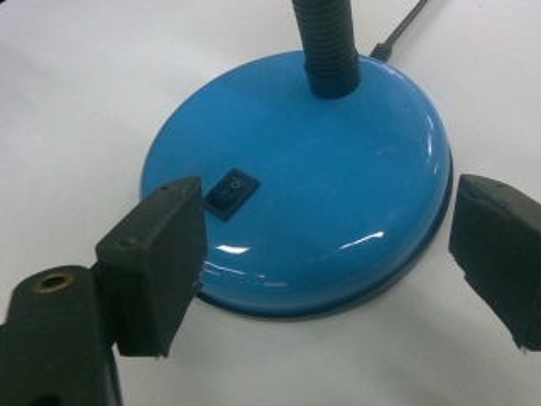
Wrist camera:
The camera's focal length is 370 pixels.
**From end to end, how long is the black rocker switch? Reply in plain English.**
About 2.1 centimeters, I think.

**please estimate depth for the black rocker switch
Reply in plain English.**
14.7 centimeters, roughly.

